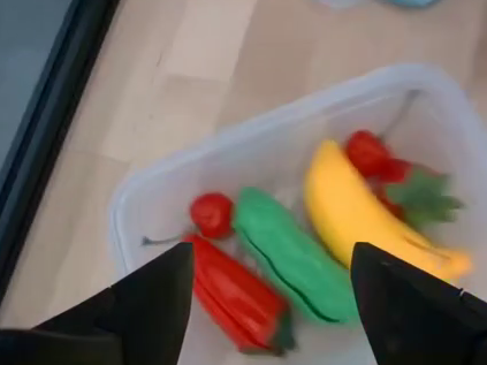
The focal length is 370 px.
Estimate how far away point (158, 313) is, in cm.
7.2
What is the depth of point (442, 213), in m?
0.178
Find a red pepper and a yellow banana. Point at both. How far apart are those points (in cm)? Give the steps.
Red pepper: at (242, 302), depth: about 18.3 cm
Yellow banana: at (351, 219), depth: about 17.8 cm
Difference in the image plane: about 6.6 cm
Depth difference = 18.3 - 17.8 = 0.5 cm
Distance = sqrt(difference in the image plane^2 + depth difference^2) = sqrt(6.6^2 + 0.5^2) = 6.6 cm
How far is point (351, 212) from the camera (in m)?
0.179
